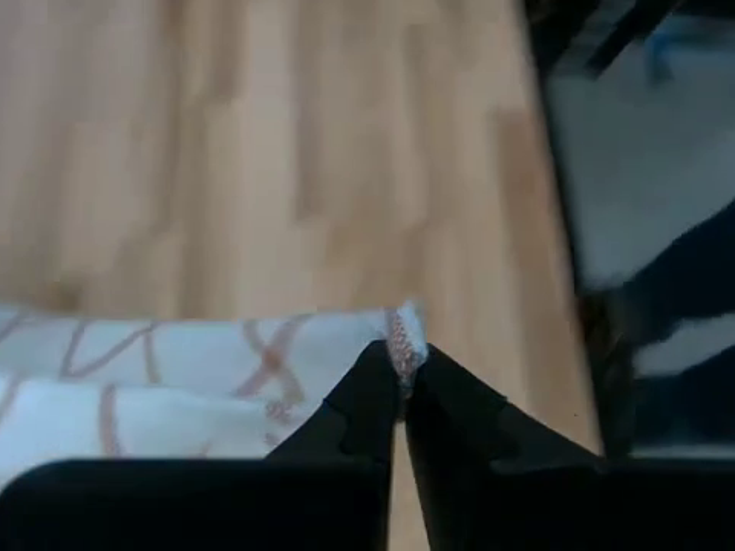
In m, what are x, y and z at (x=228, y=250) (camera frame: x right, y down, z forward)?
(-0.116, -0.021, 0.413)

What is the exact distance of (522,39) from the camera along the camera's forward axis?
55.5 centimetres

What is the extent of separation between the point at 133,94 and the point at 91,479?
49.3 cm

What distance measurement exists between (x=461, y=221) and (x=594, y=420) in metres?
0.205

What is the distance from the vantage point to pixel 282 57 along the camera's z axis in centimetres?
49.1

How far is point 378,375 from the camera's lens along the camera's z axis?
0.280ft

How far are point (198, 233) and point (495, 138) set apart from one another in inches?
11.91

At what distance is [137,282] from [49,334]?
0.233 ft

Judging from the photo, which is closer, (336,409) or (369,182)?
(336,409)

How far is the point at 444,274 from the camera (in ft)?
1.442

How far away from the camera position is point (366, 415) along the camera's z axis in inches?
2.76

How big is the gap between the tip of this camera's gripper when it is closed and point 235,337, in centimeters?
28.3

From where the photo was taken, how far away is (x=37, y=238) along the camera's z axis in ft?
1.278

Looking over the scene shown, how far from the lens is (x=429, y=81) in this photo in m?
0.512

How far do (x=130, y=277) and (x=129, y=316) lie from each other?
3.2cm

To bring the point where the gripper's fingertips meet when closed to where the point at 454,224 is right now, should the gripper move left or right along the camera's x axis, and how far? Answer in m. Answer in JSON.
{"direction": "right", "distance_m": 0.071}

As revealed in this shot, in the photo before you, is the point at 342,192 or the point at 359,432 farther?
the point at 342,192

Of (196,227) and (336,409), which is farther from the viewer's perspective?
(196,227)

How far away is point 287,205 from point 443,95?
0.676ft

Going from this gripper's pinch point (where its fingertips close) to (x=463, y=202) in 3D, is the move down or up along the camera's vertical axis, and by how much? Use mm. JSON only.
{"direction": "up", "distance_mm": 89}

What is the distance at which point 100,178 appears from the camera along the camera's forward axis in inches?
16.36

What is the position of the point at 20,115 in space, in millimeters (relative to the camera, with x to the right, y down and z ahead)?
(-302, -139, 423)

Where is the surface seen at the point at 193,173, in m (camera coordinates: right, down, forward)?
(-0.153, -0.089, 0.432)

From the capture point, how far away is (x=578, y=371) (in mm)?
426

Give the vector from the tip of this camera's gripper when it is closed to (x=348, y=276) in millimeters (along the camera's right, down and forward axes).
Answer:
(-25, -19, 314)
